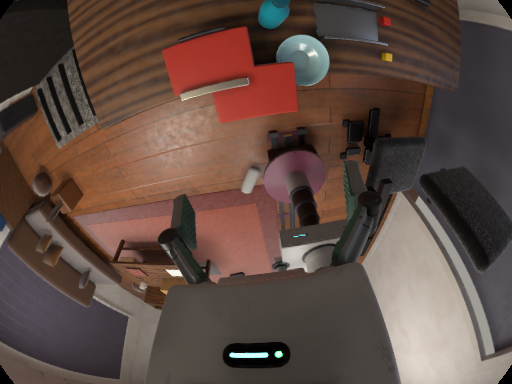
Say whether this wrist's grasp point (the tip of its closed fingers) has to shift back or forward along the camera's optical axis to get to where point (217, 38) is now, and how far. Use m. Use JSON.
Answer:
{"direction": "forward", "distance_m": 0.171}

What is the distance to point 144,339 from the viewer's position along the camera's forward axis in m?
3.566

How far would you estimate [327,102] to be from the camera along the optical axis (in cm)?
120.0

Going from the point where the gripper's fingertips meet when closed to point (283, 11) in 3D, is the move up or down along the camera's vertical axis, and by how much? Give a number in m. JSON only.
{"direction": "up", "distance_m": 0.371}

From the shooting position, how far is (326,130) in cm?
135.0

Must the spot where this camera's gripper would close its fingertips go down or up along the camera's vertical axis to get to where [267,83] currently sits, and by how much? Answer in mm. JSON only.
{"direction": "up", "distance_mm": 270}

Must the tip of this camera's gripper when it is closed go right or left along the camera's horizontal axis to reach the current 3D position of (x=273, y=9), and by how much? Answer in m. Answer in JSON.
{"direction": "right", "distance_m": 0.028}

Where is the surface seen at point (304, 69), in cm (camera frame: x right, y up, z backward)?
(14.3, 36.1, -45.3)

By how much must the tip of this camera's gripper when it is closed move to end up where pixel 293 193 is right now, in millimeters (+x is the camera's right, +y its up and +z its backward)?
(230, -12, -1002)

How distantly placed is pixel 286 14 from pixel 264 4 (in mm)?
53

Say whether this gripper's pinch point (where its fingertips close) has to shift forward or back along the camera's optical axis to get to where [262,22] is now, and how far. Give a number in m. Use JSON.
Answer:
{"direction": "forward", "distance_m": 0.176}

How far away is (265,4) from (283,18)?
0.175 feet

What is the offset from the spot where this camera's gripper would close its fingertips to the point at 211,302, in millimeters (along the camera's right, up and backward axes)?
(-22, -41, 103)

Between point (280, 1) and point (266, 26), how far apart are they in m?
0.173

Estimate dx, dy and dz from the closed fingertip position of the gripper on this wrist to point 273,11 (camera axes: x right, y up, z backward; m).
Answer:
(0.029, 0.368, -0.095)

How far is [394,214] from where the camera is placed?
6.421 feet

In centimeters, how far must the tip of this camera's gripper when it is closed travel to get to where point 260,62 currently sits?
46.9

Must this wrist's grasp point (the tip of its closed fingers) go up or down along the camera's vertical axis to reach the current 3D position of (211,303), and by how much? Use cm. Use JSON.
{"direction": "down", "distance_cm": 4.1}

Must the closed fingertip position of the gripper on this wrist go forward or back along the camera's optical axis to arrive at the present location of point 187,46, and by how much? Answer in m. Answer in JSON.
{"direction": "forward", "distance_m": 0.176}

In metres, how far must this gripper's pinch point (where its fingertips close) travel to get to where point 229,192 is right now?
1.565
